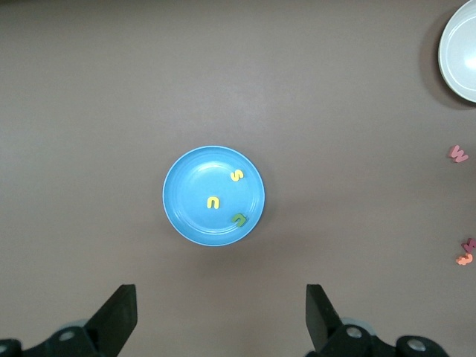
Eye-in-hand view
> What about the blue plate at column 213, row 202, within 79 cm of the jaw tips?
Yes.
